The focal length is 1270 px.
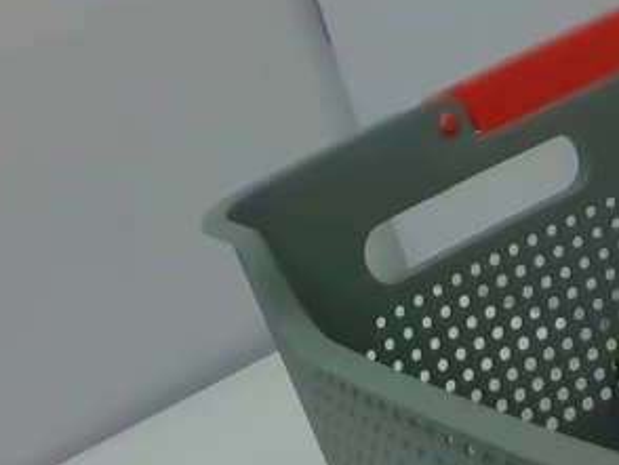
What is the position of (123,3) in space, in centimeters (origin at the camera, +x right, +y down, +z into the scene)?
(-12.1, -14.9, 85.0)

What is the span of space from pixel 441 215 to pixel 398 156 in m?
0.36

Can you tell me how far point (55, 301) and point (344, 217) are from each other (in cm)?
39.1

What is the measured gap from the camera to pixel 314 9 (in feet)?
2.97

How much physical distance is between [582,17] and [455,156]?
0.549 ft

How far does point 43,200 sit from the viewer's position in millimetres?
847

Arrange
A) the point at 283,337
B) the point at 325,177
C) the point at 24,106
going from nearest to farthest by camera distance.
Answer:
the point at 283,337 < the point at 325,177 < the point at 24,106

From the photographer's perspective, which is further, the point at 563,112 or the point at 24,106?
the point at 24,106

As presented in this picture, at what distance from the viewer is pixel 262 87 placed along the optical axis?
897mm

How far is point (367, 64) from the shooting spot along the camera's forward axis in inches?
34.34

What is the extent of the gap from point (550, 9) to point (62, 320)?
38.8cm

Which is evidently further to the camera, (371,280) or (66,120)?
(66,120)

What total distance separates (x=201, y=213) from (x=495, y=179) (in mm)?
213

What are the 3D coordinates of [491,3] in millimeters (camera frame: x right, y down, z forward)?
(103, -129, 728)

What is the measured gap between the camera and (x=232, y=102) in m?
0.89

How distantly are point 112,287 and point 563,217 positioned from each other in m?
0.40

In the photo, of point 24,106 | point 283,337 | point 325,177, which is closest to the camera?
point 283,337

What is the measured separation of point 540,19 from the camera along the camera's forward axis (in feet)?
2.29

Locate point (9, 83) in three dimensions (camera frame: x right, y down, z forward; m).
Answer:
(-0.191, -0.095, 0.828)

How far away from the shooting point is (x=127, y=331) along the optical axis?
34.80 inches

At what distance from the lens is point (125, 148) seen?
864 millimetres

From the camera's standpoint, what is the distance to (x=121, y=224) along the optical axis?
34.25 inches
